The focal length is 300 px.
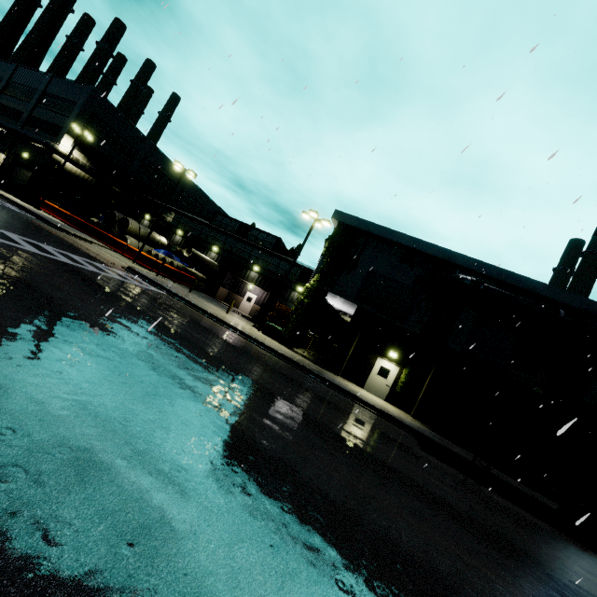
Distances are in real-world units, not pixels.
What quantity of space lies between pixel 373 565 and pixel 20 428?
4.59 metres

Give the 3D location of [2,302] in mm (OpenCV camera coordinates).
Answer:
(-6007, 85, 6055)

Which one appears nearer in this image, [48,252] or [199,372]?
[199,372]

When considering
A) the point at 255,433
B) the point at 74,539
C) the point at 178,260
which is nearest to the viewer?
the point at 74,539

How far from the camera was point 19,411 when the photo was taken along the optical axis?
3.47m

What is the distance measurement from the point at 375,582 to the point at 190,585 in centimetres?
241

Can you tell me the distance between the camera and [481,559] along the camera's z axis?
5625mm

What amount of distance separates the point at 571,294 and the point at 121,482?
22.4 metres

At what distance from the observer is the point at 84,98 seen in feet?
110

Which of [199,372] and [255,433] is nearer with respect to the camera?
[255,433]

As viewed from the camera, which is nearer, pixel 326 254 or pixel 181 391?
pixel 181 391

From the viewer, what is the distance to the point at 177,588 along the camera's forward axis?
247 cm

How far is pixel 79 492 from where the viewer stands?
9.43 ft

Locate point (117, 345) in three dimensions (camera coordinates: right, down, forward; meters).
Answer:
(-4.18, 1.08, 6.87)

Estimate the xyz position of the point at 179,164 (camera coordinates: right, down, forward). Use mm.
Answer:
(-10689, -12031, 26828)

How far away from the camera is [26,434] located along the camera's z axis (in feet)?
10.6

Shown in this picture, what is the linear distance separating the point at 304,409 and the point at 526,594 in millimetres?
5946

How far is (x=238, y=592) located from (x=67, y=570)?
1.41 m

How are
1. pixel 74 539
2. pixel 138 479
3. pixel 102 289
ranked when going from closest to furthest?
pixel 74 539 < pixel 138 479 < pixel 102 289

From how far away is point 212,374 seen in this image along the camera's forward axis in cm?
825

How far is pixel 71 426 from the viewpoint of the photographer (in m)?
3.66

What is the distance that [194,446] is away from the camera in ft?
14.9

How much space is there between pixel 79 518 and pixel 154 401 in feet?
8.82
